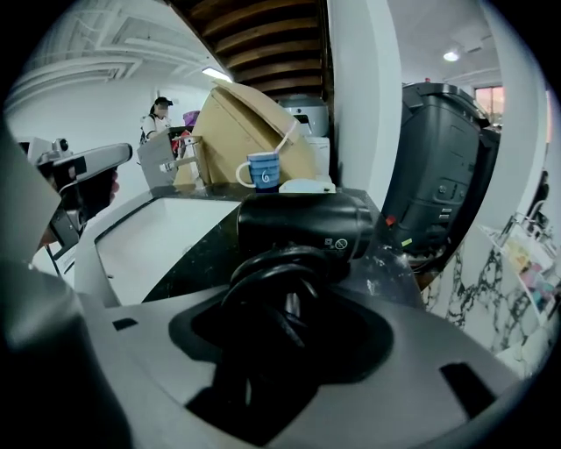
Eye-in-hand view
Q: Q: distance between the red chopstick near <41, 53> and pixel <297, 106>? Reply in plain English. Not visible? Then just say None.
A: None
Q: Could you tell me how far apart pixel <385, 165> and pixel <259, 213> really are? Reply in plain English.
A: It's about 59.5 cm.
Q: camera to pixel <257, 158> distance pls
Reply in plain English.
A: Around 26.4 cm.
